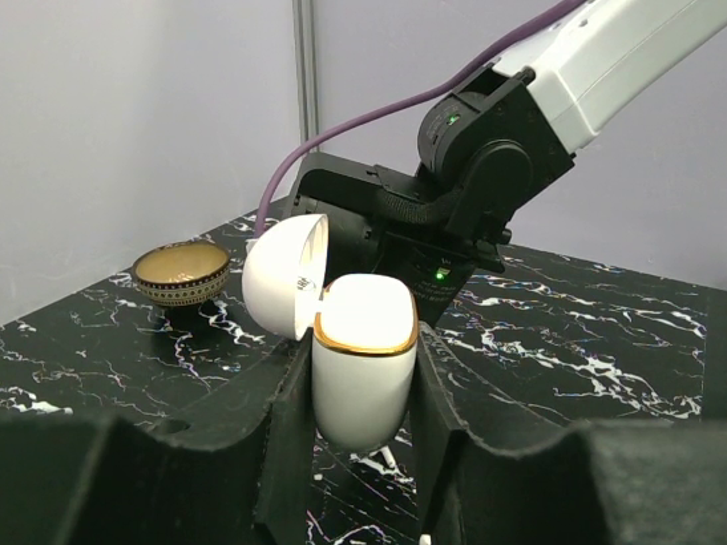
**Calculate the distance from the surface at (577, 229) to the charging case seen at (364, 363). Measure in mm. Tell me briefly.**
Best guess: 781 millimeters.

**depth of the charging case seen at (364, 363)
Measure in mm. Tell me briefly.**
About 103 millimeters.

**What depth would a depth sensor at the camera report for the surface at (36, 188)? Measure in mm. Tell me briefly.**
605 millimeters, roughly.

**Would you say the surface at (416, 109) lies more than 2000 millimeters from where the camera is? Reply YES or NO.**
NO

